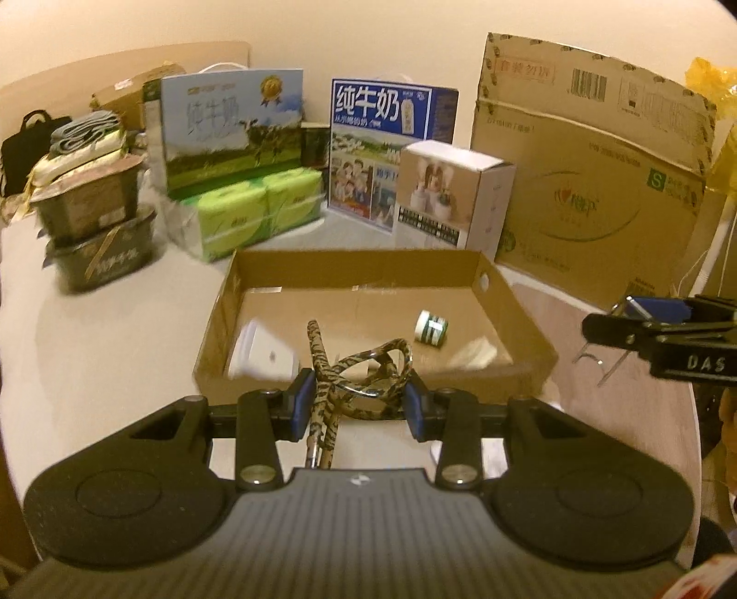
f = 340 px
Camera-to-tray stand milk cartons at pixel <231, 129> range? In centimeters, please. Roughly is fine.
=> ~49 cm
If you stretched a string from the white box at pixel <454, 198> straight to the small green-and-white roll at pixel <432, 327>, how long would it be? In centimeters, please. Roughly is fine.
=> ~18 cm
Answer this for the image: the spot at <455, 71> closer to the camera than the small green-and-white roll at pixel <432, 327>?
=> no
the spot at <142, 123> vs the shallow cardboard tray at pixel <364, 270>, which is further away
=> the spot at <142, 123>
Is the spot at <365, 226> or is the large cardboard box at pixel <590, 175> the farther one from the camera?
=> the spot at <365, 226>
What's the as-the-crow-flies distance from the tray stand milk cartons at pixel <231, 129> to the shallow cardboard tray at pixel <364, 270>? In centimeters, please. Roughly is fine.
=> ~33 cm
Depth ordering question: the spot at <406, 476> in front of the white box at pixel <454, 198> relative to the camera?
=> yes
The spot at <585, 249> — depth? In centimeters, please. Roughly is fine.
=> ~46 cm
